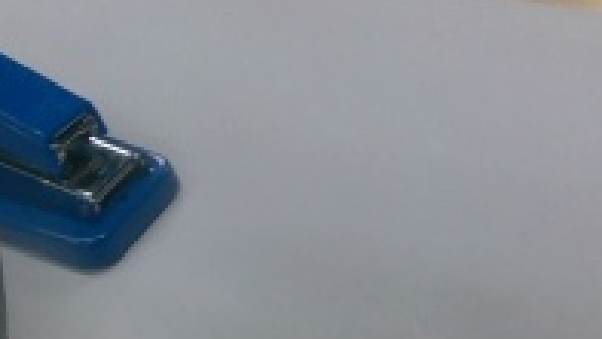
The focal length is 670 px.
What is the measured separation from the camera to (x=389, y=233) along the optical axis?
0.208 m

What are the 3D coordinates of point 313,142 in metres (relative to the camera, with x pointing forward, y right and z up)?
(0.244, 0.004, 0.010)

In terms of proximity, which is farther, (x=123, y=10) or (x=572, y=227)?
(x=123, y=10)

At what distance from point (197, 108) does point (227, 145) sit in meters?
0.028

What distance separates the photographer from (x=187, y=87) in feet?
0.905

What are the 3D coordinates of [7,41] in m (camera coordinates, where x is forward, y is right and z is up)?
(0.313, -0.141, 0.062)

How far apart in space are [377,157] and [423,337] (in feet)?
0.254

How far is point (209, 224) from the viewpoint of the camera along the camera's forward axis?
0.698ft

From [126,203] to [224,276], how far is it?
4.0cm

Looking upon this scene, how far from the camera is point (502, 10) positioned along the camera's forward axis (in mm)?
315

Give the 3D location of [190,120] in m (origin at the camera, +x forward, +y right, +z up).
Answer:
(0.257, -0.043, 0.019)

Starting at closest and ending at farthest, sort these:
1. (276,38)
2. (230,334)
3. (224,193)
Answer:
1. (230,334)
2. (224,193)
3. (276,38)

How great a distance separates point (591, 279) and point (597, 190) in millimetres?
39

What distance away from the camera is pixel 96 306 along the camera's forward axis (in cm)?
18.7

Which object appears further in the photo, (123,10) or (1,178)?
(123,10)

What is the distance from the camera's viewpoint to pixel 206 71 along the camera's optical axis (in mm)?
284

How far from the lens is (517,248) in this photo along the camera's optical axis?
202 millimetres

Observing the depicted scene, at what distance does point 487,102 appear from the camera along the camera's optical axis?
0.851ft

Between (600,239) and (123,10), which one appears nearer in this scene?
(600,239)

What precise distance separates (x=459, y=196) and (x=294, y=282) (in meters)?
0.064

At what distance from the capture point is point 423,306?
0.608 ft

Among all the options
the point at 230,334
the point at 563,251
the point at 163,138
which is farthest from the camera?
the point at 163,138
